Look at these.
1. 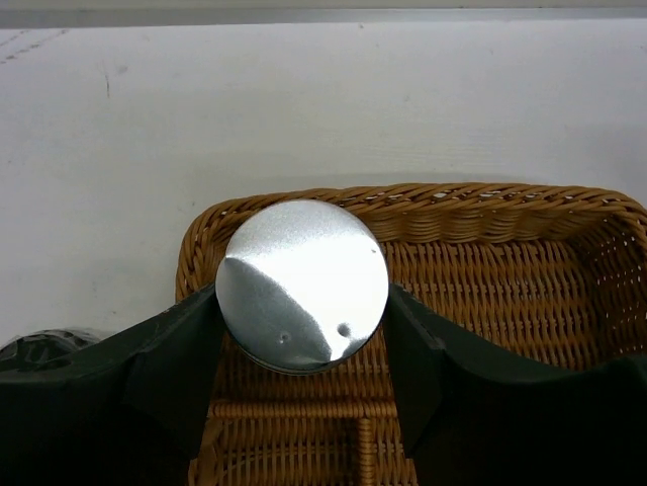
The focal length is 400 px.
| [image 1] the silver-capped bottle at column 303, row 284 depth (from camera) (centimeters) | 13 |
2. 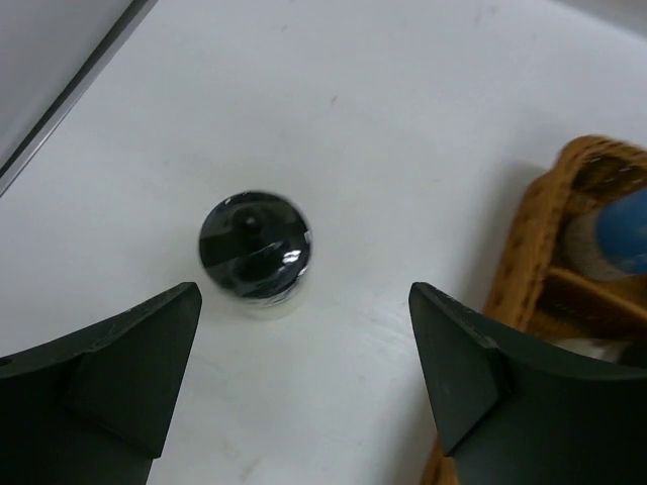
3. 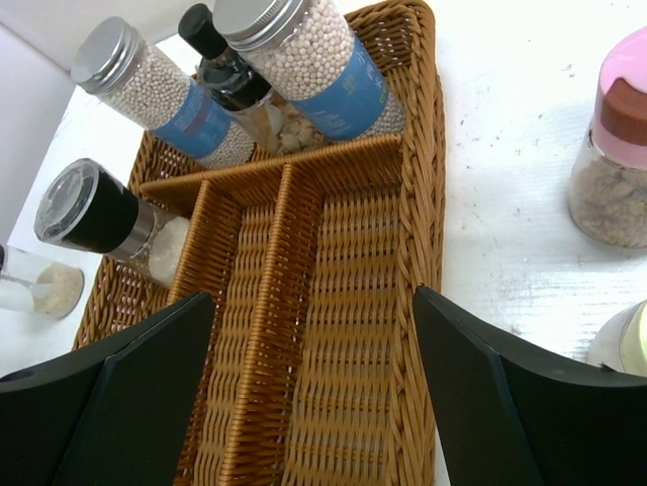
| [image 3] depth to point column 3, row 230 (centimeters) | 66 |
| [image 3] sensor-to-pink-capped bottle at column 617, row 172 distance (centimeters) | 17 |
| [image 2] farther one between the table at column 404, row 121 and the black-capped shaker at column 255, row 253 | table |
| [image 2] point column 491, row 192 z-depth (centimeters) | 35 |
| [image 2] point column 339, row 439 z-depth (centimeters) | 29 |
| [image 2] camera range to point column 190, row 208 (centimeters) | 33 |
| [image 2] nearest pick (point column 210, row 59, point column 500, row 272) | point column 500, row 272 |
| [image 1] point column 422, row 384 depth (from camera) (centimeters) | 10 |
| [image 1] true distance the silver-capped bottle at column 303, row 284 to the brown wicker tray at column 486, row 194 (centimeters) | 17 |
